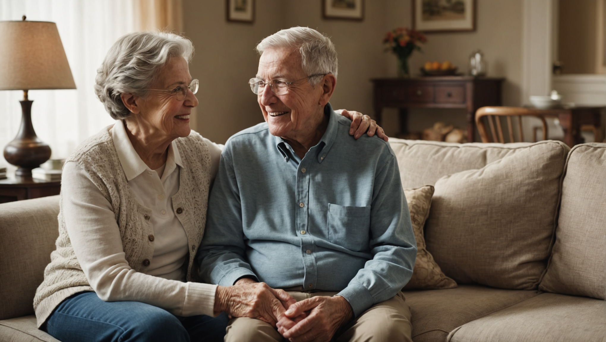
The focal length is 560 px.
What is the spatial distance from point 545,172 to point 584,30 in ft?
19.1

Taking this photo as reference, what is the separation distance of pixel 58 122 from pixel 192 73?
119 centimetres

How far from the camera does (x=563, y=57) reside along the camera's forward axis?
276 inches

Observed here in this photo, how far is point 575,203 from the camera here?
1.83 m

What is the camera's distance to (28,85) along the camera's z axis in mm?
2418

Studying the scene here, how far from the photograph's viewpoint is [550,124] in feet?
16.4

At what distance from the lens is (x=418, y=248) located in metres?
1.91

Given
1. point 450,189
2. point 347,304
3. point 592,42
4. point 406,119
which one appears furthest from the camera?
point 592,42

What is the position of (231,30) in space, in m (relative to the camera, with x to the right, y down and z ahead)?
(-0.58, -1.14, 4.57)

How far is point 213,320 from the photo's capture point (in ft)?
5.33

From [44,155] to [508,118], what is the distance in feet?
8.72

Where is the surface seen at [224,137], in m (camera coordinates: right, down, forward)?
(-0.65, -0.28, 4.66)

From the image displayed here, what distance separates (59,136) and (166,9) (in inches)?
45.3

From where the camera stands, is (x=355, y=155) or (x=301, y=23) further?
(x=301, y=23)

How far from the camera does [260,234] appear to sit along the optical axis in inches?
67.1

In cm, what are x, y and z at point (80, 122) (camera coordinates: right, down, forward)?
(-135, -30, 342)

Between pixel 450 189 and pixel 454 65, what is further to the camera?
pixel 454 65

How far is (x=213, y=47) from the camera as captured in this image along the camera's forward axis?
443 cm

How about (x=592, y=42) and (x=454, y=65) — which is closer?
(x=454, y=65)

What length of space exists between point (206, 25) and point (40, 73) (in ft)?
6.73

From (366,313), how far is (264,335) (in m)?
0.29

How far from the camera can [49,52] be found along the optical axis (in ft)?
8.13

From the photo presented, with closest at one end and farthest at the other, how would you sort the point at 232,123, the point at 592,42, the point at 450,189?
the point at 450,189 → the point at 232,123 → the point at 592,42
